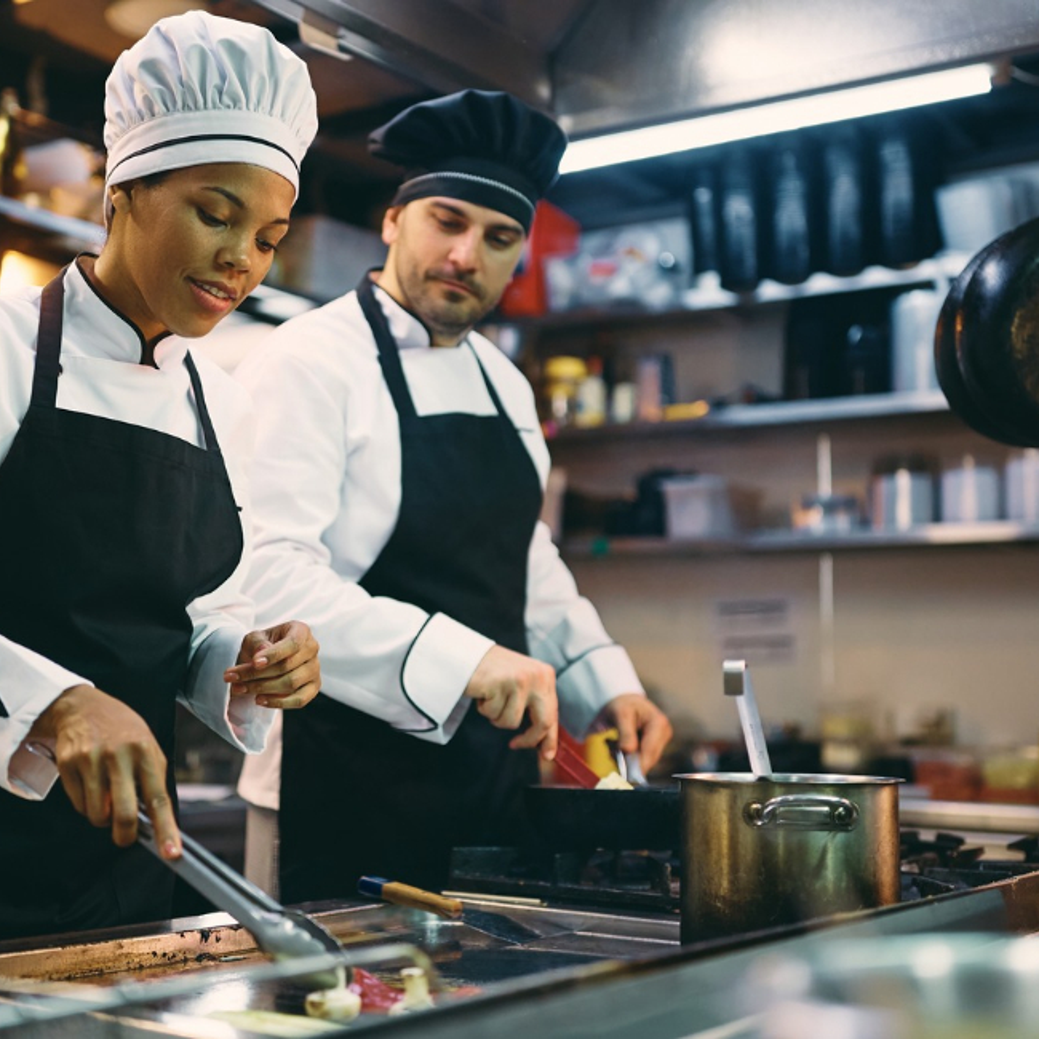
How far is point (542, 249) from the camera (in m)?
4.770
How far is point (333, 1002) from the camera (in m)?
0.955
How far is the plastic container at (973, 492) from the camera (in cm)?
397.5
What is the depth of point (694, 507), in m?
4.445
